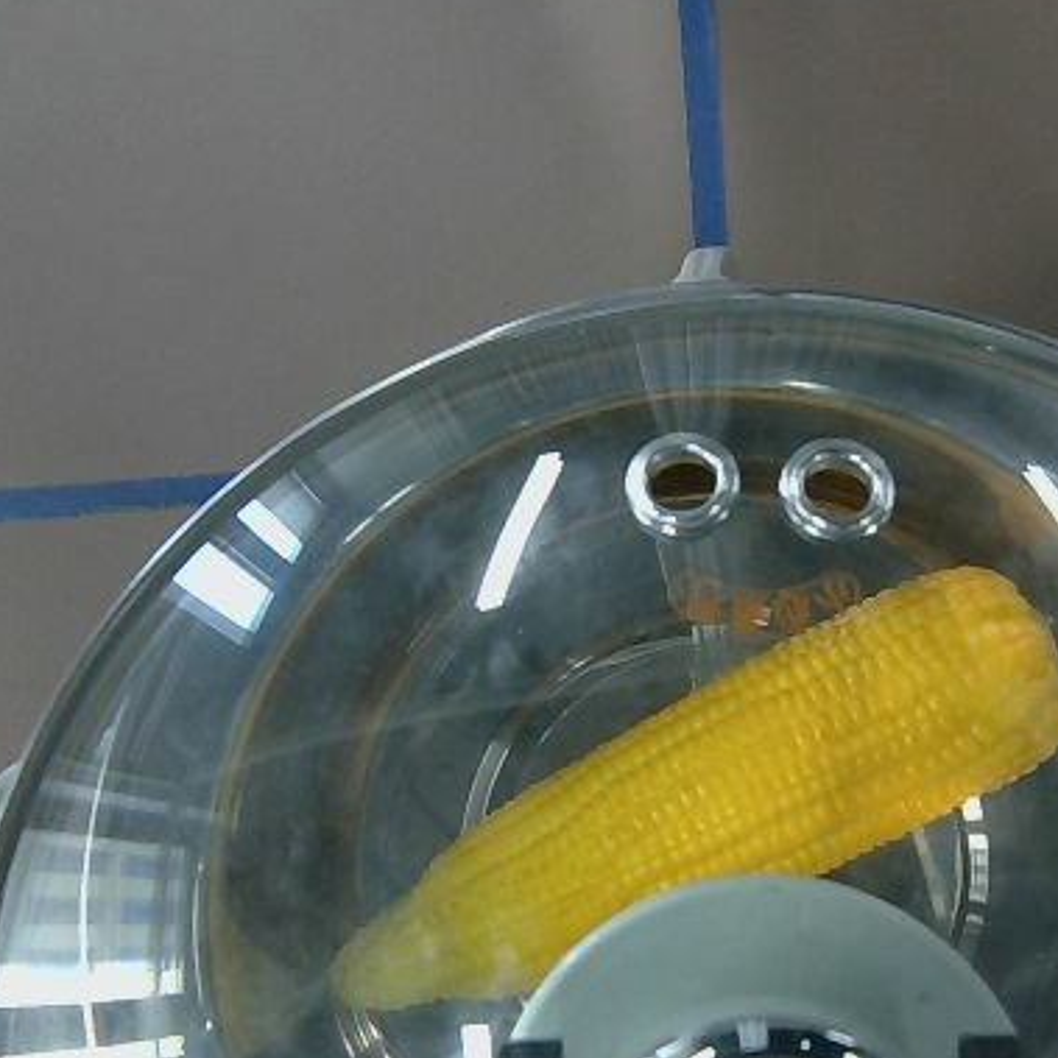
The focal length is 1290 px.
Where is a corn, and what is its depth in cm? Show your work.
Location: (919, 702)
Opposite edges: (339, 990), (1049, 636)
Apparent size = √((1049 − 339)² + (990 − 636)²) = 793 px
True size ≈ 16.5 cm
Distance = focal length × true size / apparent size = 1290 × 16.5 / 793 = 26.8 cm
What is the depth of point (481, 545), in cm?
24.9
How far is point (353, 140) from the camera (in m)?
0.388
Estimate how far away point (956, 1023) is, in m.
0.153
